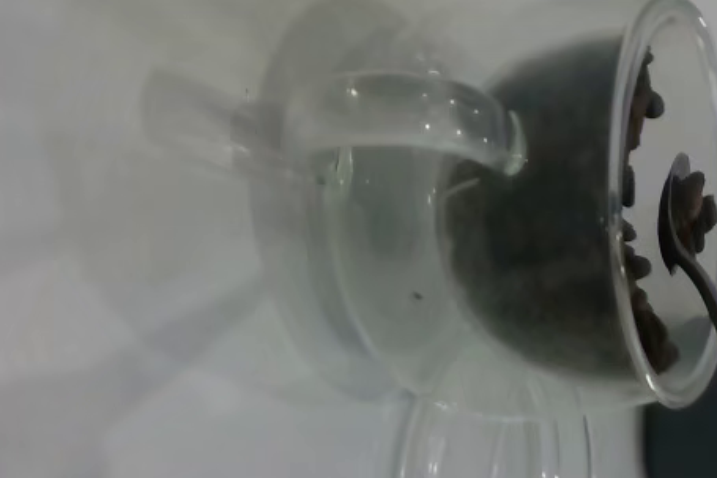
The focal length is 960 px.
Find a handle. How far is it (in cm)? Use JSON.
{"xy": [434, 114], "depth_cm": 17.6}
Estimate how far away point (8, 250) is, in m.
0.165
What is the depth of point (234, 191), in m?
0.211
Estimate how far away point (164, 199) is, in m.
0.194
